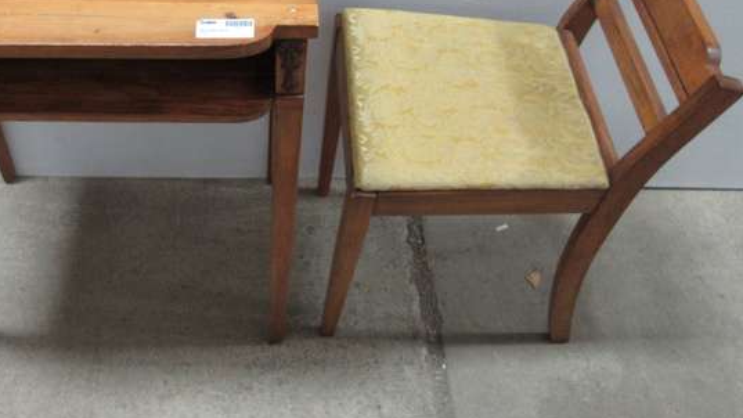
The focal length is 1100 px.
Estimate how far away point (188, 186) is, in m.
1.945
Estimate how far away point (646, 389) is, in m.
1.663
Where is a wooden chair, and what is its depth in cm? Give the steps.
Position in the image: (514, 114)
Edge pixels: (318, 180), (717, 47)
Size in pixels = √((717 − 318)² + (180 − 47)²) = 421 px
Physical size ≈ 55.2 cm
Depth = focal length × physical size ÷ size in pixels = 1100 × 55.2 ÷ 421 = 144.2 cm
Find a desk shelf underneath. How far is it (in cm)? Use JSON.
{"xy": [51, 89], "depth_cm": 129.1}
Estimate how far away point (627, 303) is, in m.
1.766
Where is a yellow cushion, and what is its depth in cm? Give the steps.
Position in the image: (462, 104)
Edge pixels: (349, 74), (595, 143)
Size in pixels = √((595 − 349)² + (143 − 74)²) = 255 px
Physical size ≈ 34.2 cm
Depth = focal length × physical size ÷ size in pixels = 1100 × 34.2 ÷ 255 = 147.5 cm
